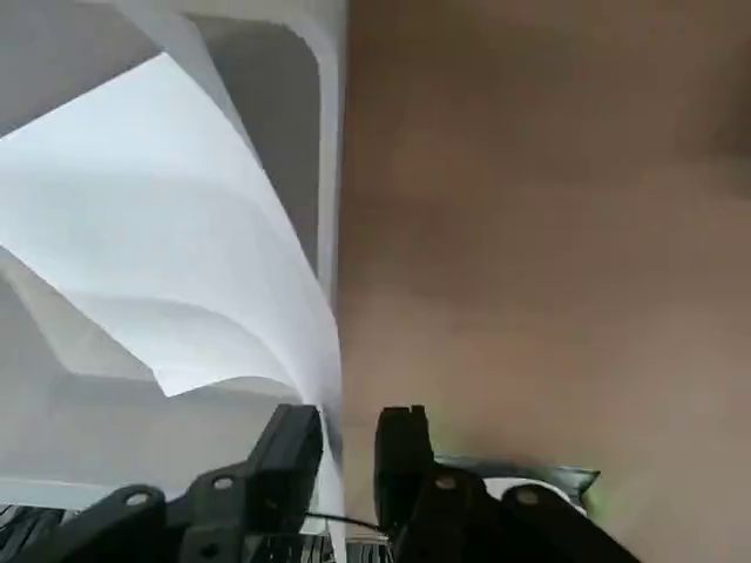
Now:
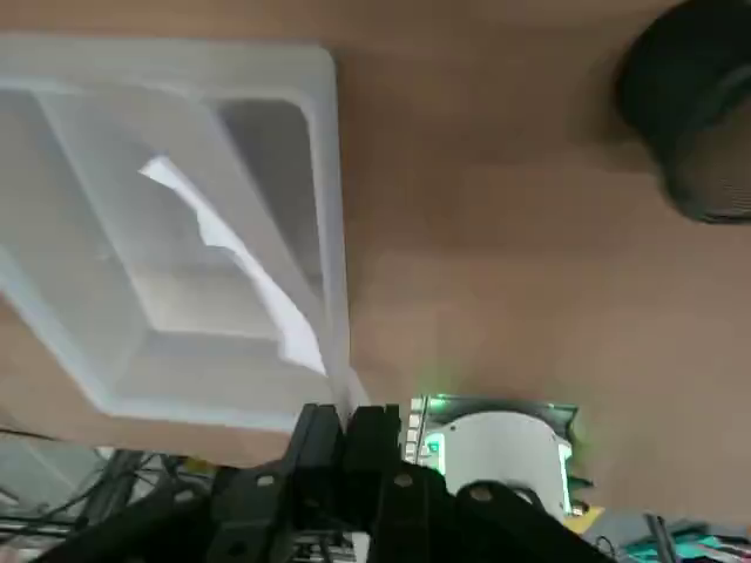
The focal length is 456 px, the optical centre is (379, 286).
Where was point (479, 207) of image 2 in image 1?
[525, 234]
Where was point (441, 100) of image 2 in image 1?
[498, 79]
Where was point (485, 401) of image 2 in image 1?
[491, 462]
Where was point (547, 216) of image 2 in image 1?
[613, 251]
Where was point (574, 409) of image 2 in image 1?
[594, 473]
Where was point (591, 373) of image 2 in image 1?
[625, 436]
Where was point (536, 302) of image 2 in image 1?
[576, 355]
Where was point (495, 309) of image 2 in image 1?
[523, 361]
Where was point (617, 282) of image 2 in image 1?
[683, 335]
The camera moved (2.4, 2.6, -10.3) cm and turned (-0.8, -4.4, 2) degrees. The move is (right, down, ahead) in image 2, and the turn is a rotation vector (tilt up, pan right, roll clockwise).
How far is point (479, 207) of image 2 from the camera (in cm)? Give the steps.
Match in image 1: (525, 234)
Lens distortion: small
Without the rotation = (525, 234) rotated by (0.8, 4.4, -2) degrees = (563, 220)
Parallax in x = 563 - 479 = 84 px
Pixels from centre = 563 - 379 = 184 px
Depth = (focal length * move right - pixels from centre * move ahead) / parallax = (456 * 2.4 - 184 * (-10.3)) / 84 = (1094.4 - (-1895.2)) / 84 = 2989.6 / 84 = 35.6 cm
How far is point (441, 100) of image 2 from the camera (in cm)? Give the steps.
Match in image 1: (498, 79)
Lens distortion: small
Without the rotation = (498, 79) rotated by (0.8, 4.4, -2) degrees = (529, 62)
Parallax in x = 529 - 441 = 88 px
Pixels from centre = 529 - 379 = 150 px
Depth = (focal length * move right - pixels from centre * move ahead) / parallax = (456 * 2.4 - 150 * (-10.3)) / 88 = (1094.4 - (-1545)) / 88 = 2639.4 / 88 = 30.0 cm
